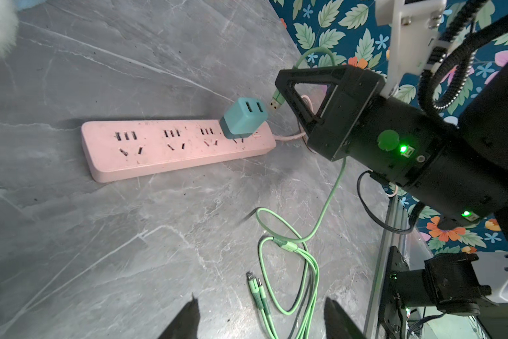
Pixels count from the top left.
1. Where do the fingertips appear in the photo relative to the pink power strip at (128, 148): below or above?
below
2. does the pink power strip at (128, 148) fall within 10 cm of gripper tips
no
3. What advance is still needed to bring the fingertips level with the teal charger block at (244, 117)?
about 18.8 cm
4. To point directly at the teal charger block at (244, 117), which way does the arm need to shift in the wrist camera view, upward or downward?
up
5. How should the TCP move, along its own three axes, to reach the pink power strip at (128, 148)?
12.2 cm left, 3.1 cm up, 12.5 cm forward
